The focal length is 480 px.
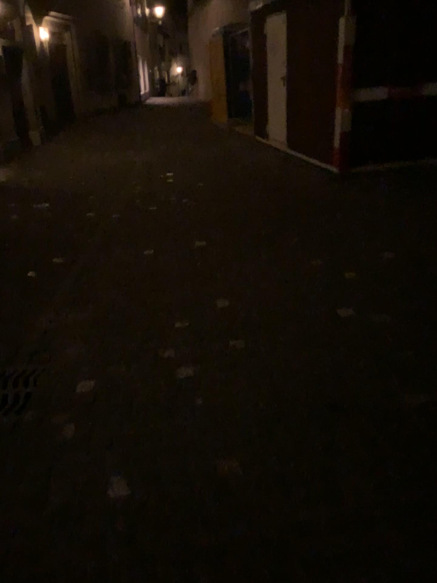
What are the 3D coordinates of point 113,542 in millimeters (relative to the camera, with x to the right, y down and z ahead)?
(-349, 865, 1620)

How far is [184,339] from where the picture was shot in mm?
2926

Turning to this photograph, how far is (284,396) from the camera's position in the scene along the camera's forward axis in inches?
91.7

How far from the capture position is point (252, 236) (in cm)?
456

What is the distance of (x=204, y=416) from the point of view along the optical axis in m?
2.22

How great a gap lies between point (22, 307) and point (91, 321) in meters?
0.59

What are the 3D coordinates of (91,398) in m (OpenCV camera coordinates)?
(-0.63, 0.57, 2.41)

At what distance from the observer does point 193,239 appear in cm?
458

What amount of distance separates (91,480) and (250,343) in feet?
4.07

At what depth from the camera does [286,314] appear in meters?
3.14

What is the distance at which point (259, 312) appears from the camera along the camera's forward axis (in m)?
3.19

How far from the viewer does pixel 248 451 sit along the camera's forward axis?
199 centimetres

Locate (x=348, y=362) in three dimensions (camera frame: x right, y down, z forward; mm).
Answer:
(701, 413, 2580)

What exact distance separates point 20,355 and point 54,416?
0.74 m

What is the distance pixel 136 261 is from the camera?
4160 mm

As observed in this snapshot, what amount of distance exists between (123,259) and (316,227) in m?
1.91

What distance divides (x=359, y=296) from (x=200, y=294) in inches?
44.2
